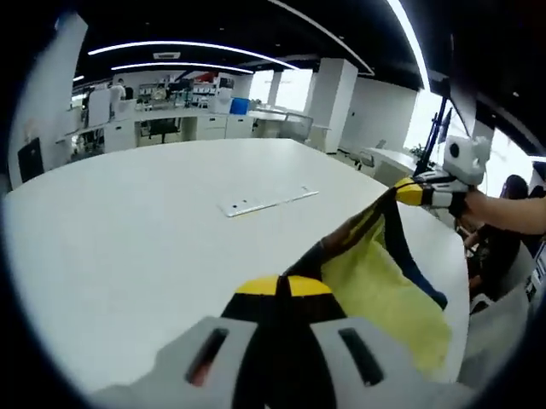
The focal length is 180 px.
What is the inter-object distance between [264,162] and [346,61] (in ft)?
14.634

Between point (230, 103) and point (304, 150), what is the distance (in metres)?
1.717

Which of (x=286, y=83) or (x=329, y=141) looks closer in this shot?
(x=329, y=141)

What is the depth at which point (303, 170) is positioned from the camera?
0.665 metres

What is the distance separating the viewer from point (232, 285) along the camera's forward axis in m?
0.220

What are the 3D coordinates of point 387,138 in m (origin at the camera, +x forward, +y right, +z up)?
(4.027, 2.871, 1.641)

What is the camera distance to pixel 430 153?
0.718m

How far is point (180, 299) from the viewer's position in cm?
17.8

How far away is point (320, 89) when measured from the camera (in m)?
3.850

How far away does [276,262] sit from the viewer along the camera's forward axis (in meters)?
0.274

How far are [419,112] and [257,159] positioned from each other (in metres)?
4.921

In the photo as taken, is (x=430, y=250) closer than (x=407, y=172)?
Yes

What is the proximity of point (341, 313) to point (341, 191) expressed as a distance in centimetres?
54.9

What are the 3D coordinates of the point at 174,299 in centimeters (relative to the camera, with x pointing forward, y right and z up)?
(17.4, -13.7, -12.8)

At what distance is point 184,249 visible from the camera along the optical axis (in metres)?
0.252

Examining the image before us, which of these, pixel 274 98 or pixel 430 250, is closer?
pixel 430 250

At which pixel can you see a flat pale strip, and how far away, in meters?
(266, 203), 0.423 meters

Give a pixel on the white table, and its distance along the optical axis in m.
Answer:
(128,221), 0.256 m

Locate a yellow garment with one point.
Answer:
[389,298]

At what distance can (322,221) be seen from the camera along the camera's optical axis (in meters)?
0.404
